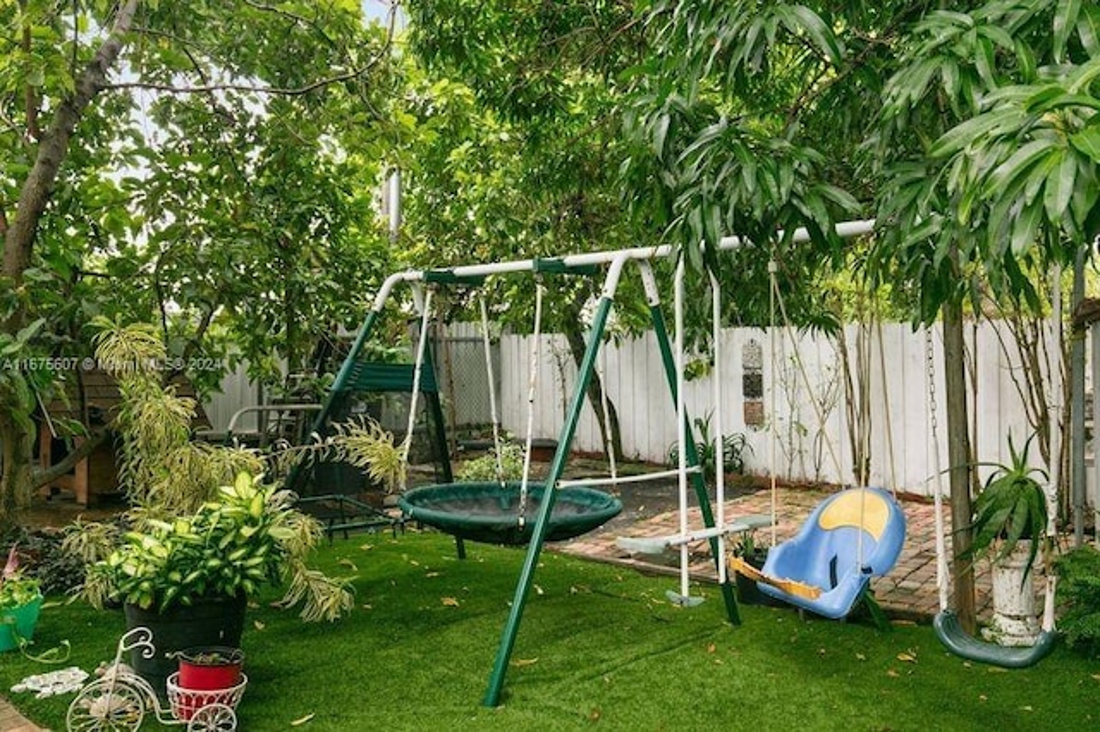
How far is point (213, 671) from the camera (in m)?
2.758
